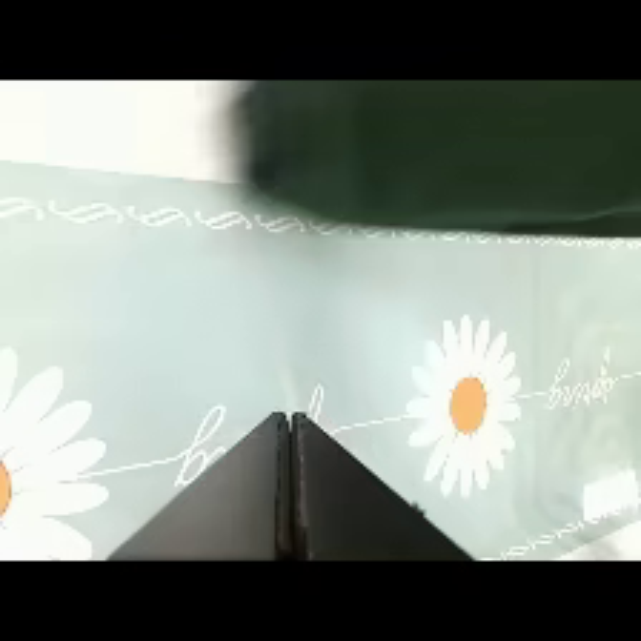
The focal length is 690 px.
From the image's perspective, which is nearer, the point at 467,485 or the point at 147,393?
the point at 147,393

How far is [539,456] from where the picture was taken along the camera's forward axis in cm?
51.2

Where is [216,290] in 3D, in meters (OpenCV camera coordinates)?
(-0.041, -0.020, 0.340)

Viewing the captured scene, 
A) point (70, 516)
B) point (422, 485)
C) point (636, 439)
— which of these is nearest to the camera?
point (70, 516)

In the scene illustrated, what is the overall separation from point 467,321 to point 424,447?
89mm

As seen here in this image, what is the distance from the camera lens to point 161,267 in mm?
321

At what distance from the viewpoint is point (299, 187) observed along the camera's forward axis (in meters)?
0.34

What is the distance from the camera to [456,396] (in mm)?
453

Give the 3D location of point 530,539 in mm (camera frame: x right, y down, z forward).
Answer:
(171, 154, 507)

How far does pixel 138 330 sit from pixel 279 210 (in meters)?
0.10

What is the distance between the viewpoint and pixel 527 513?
19.87 inches

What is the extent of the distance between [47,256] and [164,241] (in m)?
0.06

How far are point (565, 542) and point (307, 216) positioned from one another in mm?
346

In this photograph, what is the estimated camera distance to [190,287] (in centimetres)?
33.0

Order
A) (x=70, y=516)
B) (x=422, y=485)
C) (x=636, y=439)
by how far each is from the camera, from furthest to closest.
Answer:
(x=636, y=439), (x=422, y=485), (x=70, y=516)

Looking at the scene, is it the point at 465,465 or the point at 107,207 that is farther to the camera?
the point at 465,465

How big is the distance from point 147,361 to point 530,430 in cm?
31.0

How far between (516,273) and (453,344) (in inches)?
3.27

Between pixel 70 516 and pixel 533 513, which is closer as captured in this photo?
pixel 70 516

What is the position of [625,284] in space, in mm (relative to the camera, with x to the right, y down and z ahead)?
(277, -40, 584)

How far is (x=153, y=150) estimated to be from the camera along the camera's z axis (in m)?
0.32

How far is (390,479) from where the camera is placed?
417 mm

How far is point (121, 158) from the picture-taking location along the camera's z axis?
1.010 ft
